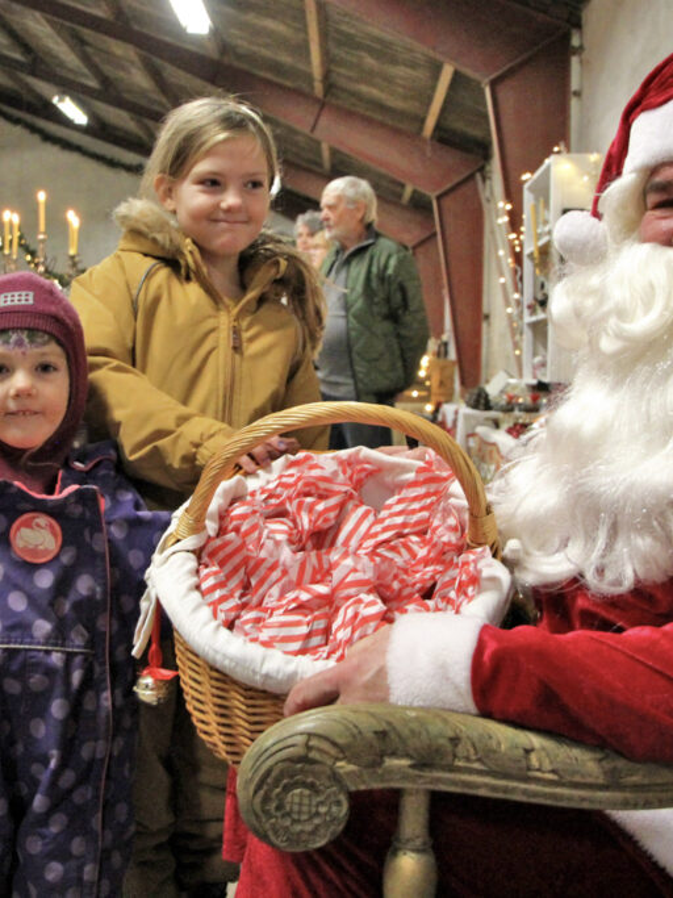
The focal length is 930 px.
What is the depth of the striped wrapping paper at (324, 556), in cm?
127.4
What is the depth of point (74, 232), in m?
2.814
